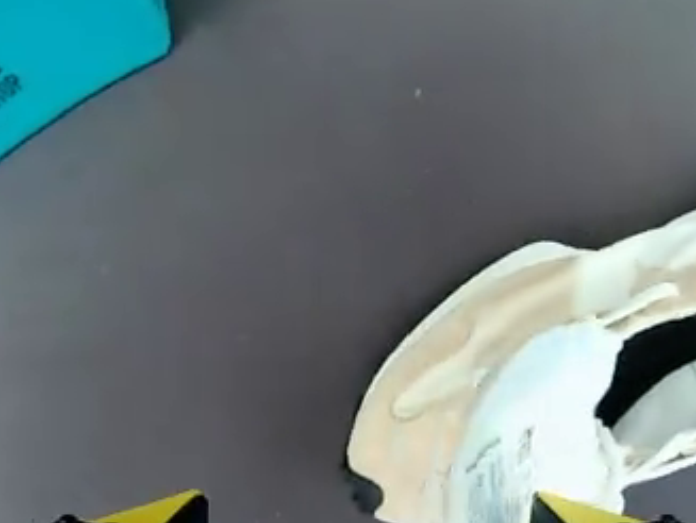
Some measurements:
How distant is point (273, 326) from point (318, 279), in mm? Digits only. 33
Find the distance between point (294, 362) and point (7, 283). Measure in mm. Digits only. 206
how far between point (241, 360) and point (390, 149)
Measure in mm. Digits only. 133
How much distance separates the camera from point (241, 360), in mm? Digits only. 224
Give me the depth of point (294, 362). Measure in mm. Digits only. 222
